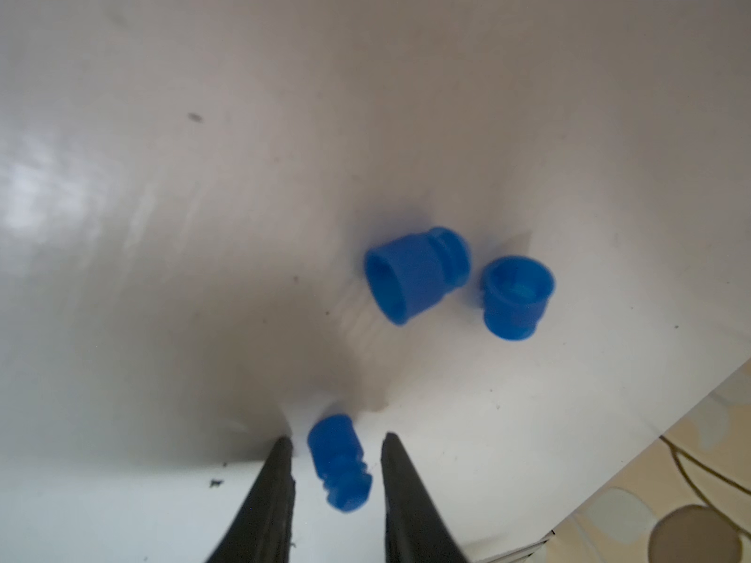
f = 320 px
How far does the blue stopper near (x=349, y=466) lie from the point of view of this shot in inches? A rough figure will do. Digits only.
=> 3
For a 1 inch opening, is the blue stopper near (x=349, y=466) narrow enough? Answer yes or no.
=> Yes
